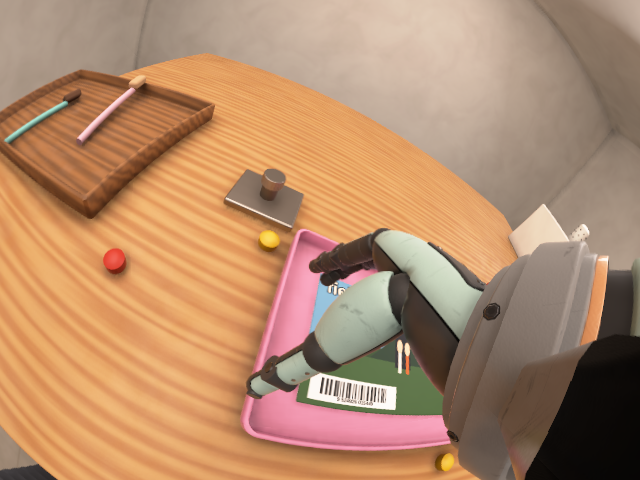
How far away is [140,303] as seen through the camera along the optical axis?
0.200 meters

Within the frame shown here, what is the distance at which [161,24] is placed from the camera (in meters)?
1.352

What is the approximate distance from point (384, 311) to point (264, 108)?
68.3 centimetres

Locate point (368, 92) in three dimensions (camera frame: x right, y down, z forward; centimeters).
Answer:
(42.4, -128.9, 181.2)

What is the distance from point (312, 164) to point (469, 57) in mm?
2085

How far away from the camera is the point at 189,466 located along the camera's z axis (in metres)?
0.125

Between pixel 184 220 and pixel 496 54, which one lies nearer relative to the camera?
pixel 184 220

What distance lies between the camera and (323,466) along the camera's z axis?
6.75 inches

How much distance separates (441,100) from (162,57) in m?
2.815

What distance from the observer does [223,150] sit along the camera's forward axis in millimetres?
409

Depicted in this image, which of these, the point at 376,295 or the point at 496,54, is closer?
the point at 376,295

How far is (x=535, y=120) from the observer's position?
1525mm

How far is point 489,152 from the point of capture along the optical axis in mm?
1930

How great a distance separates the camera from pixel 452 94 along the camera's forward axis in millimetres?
1649

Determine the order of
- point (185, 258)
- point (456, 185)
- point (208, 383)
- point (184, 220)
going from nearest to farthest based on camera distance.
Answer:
1. point (208, 383)
2. point (185, 258)
3. point (184, 220)
4. point (456, 185)

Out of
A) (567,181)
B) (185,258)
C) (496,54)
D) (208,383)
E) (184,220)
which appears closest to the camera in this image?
(208,383)

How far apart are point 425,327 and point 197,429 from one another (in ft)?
0.745

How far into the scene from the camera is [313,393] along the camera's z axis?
217 millimetres

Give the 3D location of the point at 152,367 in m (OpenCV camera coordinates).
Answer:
(-0.160, 0.122, 0.169)

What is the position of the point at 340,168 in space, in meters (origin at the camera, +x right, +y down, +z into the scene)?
(0.048, -0.168, 0.548)

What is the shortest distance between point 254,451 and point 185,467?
0.070 m

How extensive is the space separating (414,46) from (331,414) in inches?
90.15

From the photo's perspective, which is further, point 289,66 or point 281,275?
point 289,66
